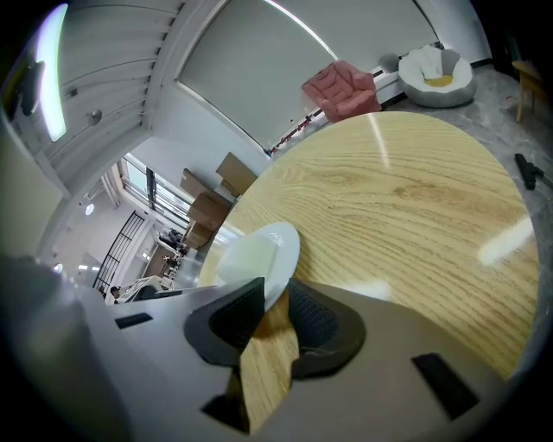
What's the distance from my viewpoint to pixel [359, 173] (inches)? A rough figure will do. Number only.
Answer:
5
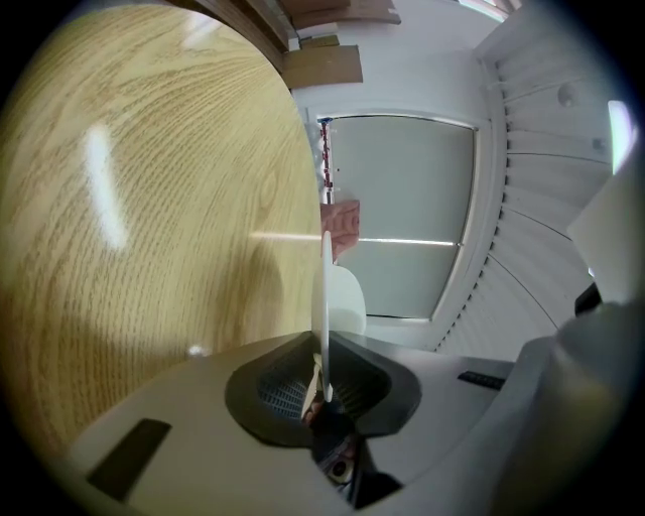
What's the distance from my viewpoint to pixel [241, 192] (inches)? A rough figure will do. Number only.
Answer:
5
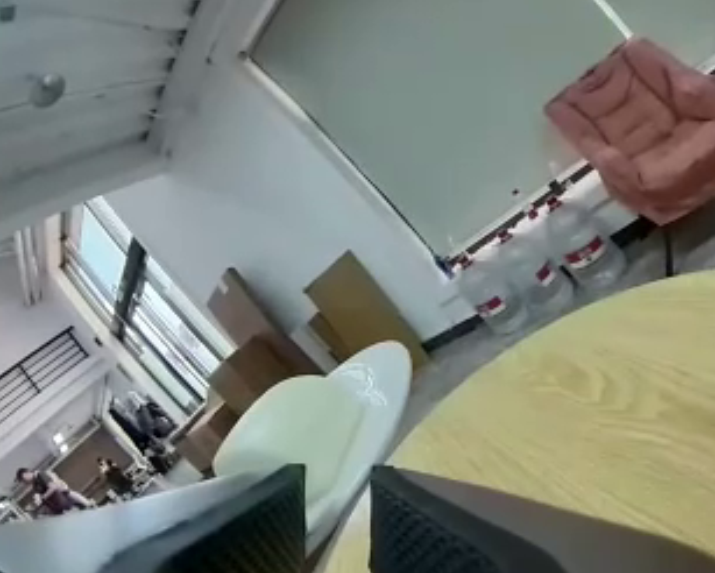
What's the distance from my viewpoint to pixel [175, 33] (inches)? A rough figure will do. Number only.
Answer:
77
